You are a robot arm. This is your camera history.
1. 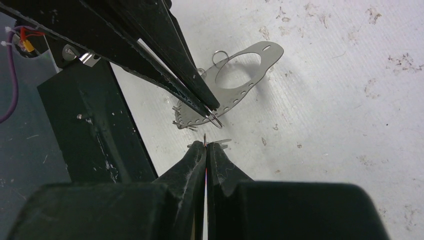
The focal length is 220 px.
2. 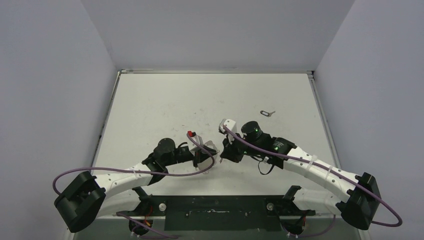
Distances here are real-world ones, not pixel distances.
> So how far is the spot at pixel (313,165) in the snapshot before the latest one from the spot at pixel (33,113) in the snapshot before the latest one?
Approximately 0.448 m.
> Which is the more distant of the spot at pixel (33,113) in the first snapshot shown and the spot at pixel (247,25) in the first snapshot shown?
The spot at pixel (33,113) in the first snapshot shown is the more distant one.
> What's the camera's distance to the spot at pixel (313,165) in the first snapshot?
Roughly 0.273 m from the viewpoint.
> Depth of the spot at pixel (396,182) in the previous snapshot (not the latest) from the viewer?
The spot at pixel (396,182) in the previous snapshot (not the latest) sits about 0.254 m away.
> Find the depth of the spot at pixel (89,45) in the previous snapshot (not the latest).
About 0.099 m.
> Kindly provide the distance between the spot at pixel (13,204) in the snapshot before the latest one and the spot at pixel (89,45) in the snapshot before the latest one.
Just about 0.423 m.
